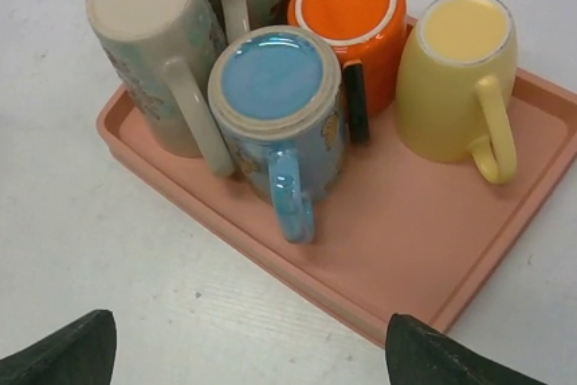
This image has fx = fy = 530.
[request] Counting sideways only, which of the blue mug seen at (x=277, y=97) or the yellow mug seen at (x=458, y=61) sits farther from the right side of the frame?
1: the blue mug
2: the yellow mug
[reply] 1
[request] Is it wrong to say that the yellow mug seen at (x=458, y=61) sits right of the blue handle from the camera's point of view?
1: yes
2: no
[reply] 2
